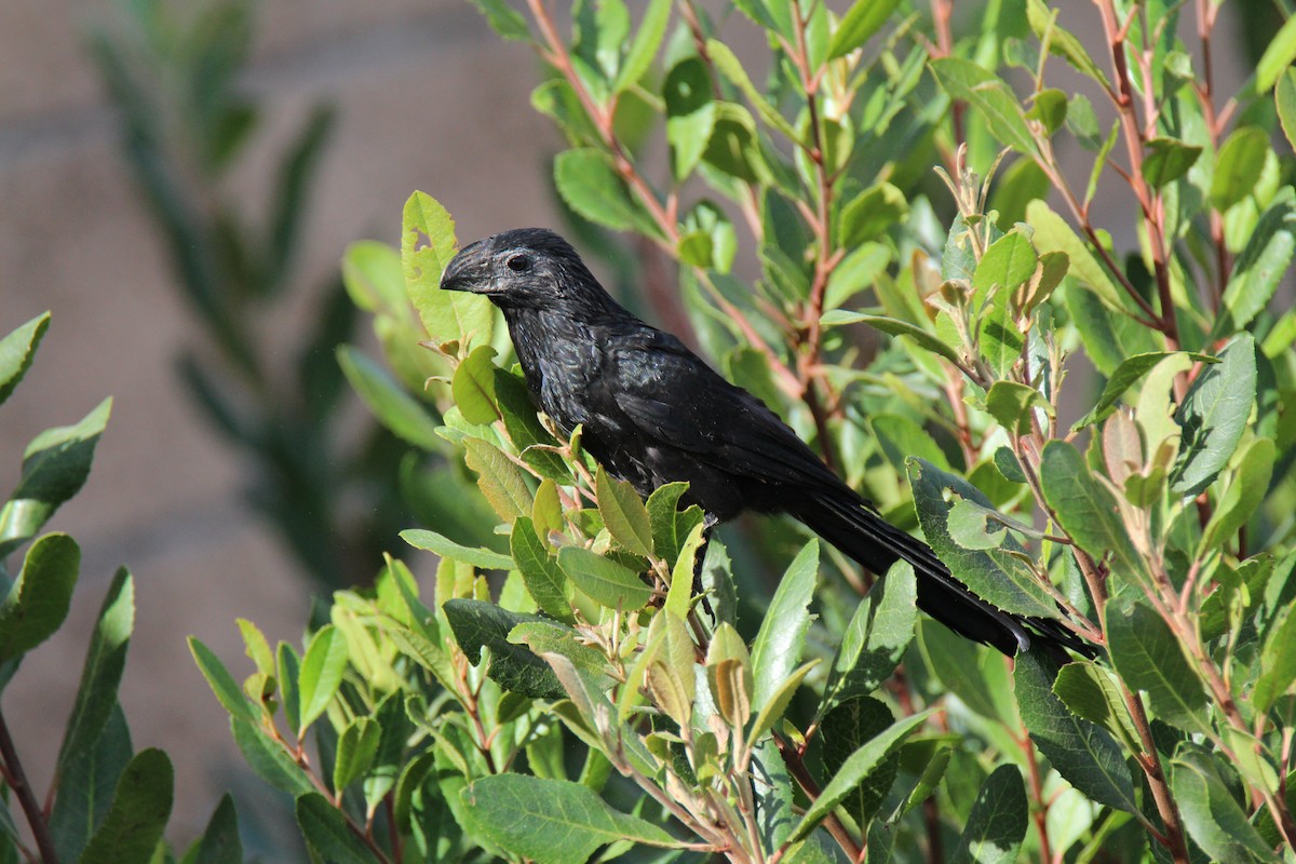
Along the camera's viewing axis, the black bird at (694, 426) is 87.0 cm out.
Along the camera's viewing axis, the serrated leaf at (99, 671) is 73.7 cm out.
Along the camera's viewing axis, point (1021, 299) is 63.7 cm out.
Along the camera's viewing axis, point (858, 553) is 81.7 cm out.
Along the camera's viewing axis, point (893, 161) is 81.4 cm out.
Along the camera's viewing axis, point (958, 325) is 63.6 cm out.
